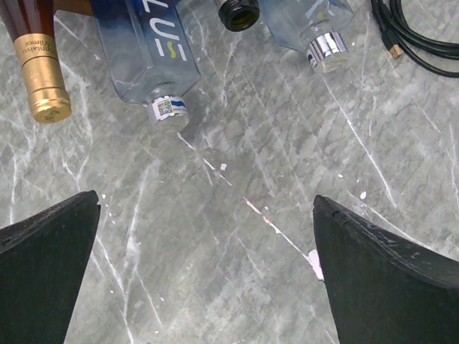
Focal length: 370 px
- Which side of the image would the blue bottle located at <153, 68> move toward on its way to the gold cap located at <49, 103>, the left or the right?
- left
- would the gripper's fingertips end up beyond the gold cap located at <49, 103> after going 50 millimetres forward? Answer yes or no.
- no
